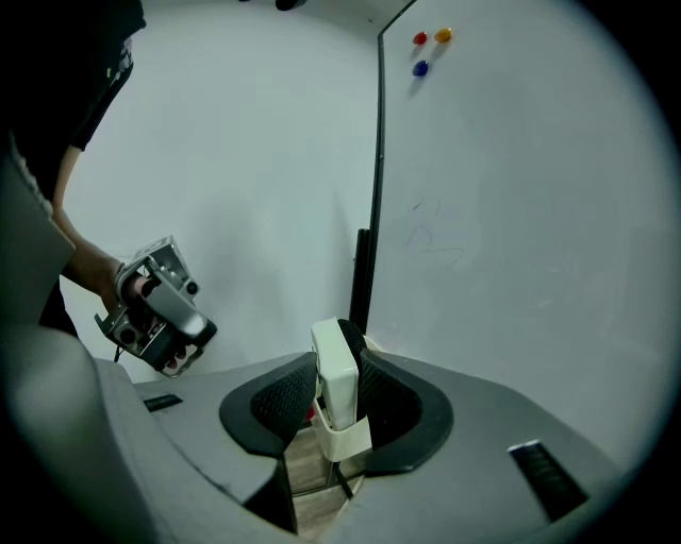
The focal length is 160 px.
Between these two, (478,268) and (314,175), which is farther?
(314,175)

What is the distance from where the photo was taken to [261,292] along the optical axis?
0.605 m

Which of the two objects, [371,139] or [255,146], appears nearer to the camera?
[255,146]

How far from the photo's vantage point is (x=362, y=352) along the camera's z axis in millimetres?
101

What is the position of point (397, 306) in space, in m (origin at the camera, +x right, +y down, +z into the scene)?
(0.067, 0.040, 0.181)

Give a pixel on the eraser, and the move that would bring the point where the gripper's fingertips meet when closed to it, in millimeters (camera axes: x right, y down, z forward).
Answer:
(336,395), offset (4, 32, -12)

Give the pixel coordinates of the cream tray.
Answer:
(344,438)

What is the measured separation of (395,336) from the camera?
17.9cm

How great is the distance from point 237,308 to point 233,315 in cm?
3.3

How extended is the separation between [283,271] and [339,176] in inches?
19.67

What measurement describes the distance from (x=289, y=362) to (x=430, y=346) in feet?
0.414

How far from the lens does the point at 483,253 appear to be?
9.8 cm

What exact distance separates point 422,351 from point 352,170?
0.808 metres

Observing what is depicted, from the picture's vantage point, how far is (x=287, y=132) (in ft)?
1.778

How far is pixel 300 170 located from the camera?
600mm

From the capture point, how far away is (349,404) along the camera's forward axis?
0.325 feet

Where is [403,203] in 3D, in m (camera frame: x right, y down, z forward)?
(0.076, -0.083, 0.177)

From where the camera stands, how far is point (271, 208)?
57.8cm

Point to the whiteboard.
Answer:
(532,211)

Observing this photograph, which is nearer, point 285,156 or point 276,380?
point 276,380
